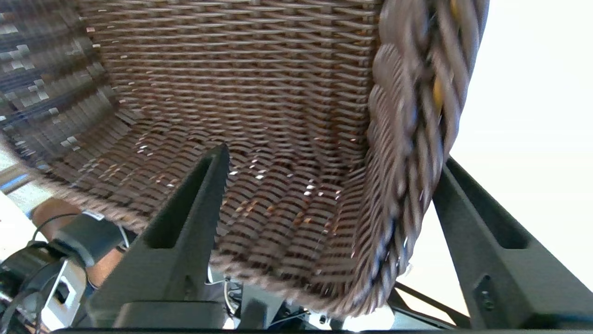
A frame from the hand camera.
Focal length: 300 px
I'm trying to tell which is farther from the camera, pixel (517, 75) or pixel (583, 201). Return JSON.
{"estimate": "pixel (583, 201)"}
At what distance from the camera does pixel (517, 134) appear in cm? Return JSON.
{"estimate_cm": 29.9}
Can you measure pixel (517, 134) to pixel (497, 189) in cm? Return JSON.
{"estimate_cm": 7.6}
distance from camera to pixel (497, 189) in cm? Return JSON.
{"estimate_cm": 34.4}
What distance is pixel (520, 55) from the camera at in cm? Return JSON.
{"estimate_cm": 25.7}
